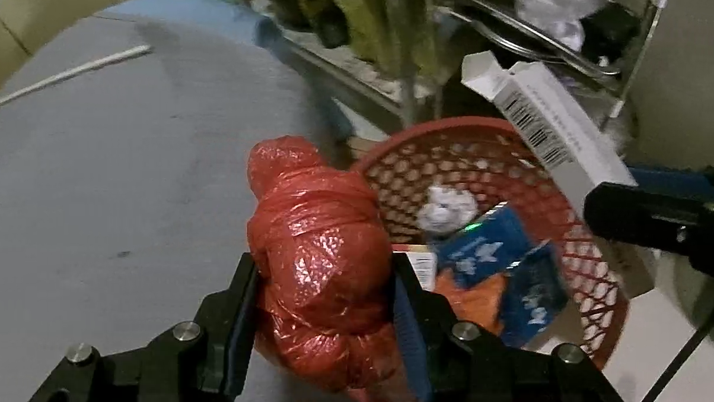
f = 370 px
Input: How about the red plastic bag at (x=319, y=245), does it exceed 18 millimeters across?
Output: Yes
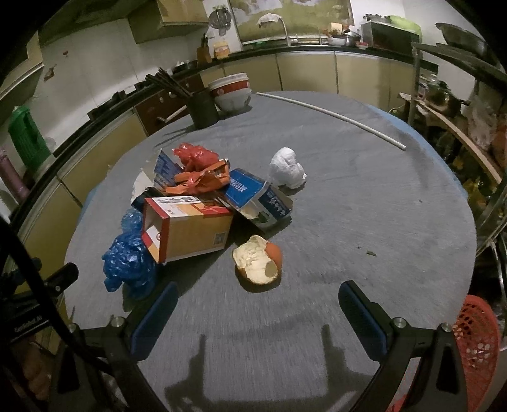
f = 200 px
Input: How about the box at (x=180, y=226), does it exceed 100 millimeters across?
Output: No
